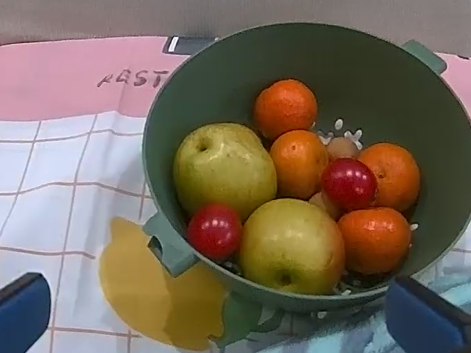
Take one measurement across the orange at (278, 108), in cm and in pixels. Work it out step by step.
Actual size ≈ 4.0 cm
Opposite edges: (253, 116), (315, 99)
Size in pixels = √((315 - 253)² + (116 - 99)²) = 64 px
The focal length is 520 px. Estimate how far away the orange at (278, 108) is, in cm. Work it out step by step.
Distance from the camera = focal length · actual size / size in pixels = 520 · 4.0 / 64 = 32.5 cm
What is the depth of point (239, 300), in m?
0.26
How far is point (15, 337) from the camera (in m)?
0.10
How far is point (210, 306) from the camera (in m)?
0.27
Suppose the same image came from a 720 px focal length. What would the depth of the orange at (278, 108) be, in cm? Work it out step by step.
Distance from the camera = focal length · actual size / size in pixels = 720 · 4.0 / 64 = 45.0 cm
